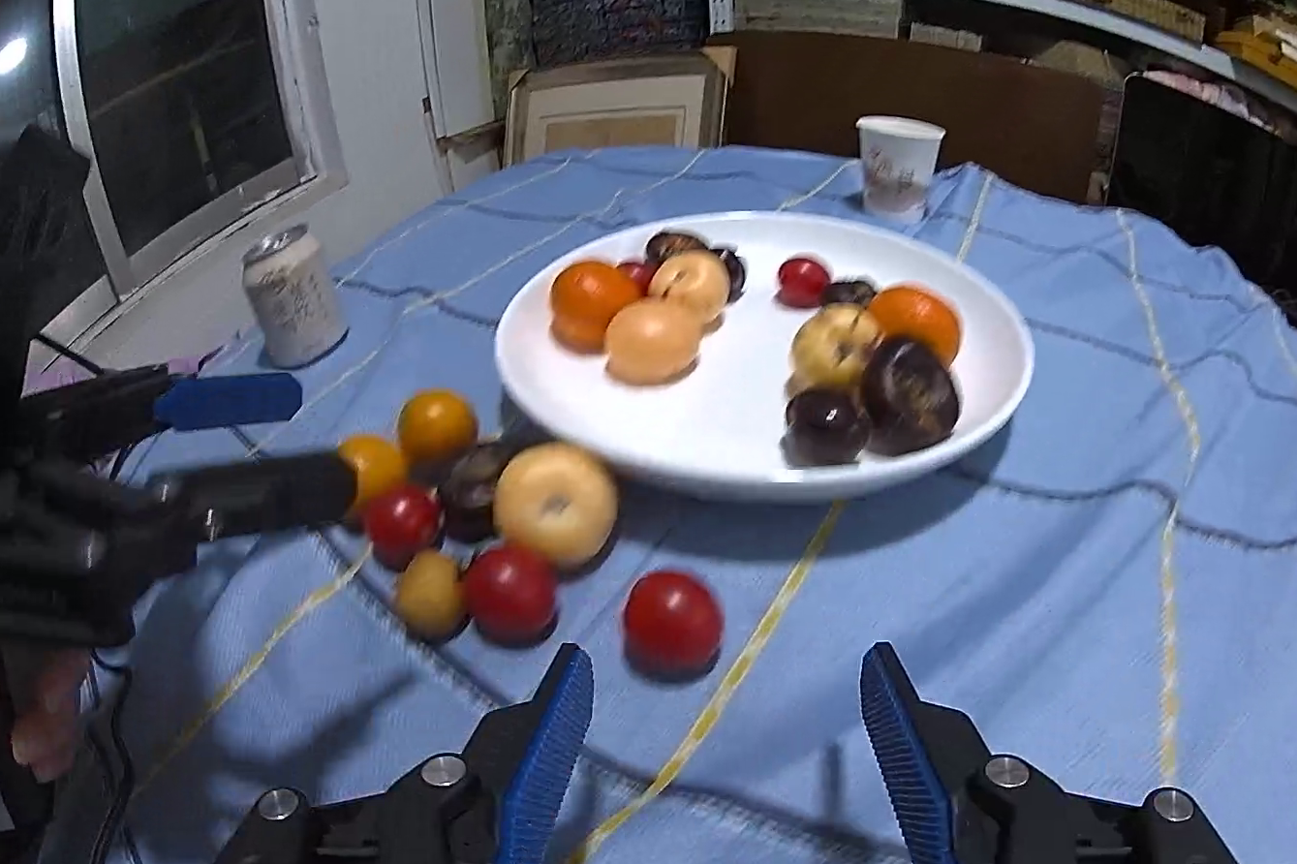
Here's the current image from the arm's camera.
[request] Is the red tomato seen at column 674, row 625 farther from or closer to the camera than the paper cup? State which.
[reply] closer
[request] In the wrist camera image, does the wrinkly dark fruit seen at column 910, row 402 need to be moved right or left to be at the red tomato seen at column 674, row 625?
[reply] left
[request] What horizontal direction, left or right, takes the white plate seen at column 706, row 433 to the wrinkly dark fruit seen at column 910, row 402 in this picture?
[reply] right
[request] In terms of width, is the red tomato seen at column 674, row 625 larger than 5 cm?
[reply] no
